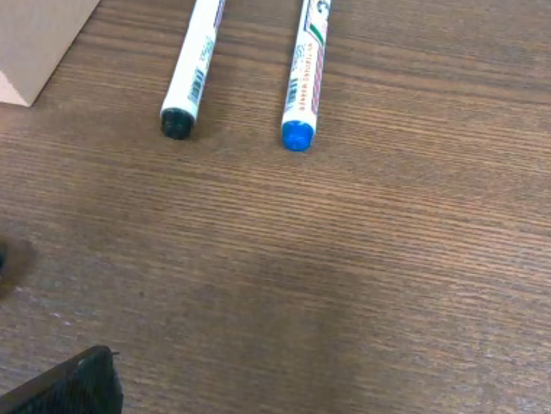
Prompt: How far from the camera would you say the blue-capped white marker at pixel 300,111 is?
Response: 21.2cm

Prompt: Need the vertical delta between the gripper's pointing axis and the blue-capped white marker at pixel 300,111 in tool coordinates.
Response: up by 1.9cm

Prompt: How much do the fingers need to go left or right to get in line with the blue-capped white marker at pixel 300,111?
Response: left by 2.2cm

